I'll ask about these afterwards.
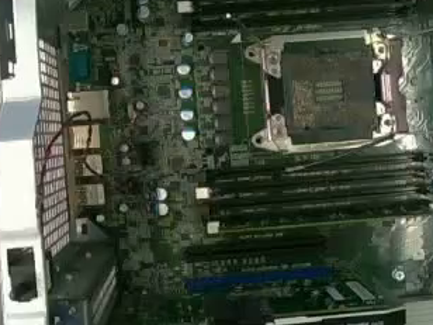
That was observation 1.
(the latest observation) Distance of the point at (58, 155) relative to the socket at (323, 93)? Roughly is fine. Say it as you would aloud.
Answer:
Seventeen centimetres.
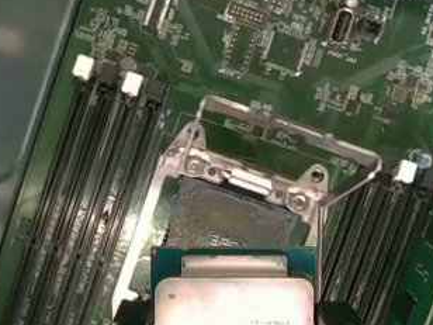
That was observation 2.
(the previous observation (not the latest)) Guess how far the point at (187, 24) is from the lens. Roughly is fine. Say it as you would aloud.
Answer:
Thirty-five centimetres.
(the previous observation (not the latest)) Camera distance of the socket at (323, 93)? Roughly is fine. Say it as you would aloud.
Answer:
Thirty-six centimetres.
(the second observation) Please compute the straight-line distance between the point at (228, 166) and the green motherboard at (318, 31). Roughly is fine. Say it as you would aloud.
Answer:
Seven centimetres.
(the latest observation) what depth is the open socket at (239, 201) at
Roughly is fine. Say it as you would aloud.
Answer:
Twenty-four centimetres.
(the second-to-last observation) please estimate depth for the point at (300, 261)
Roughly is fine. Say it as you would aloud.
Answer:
Thirty-seven centimetres.
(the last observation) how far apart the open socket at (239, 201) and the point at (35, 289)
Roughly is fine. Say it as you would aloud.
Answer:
Ten centimetres.
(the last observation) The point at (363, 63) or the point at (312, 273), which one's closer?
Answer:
The point at (312, 273).
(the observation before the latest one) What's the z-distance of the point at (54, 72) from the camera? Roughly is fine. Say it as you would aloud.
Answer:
Thirty centimetres.
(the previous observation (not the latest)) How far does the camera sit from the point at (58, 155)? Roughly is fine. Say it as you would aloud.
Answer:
Thirty-one centimetres.
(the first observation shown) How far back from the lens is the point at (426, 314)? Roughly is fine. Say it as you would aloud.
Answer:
Thirty-six centimetres.
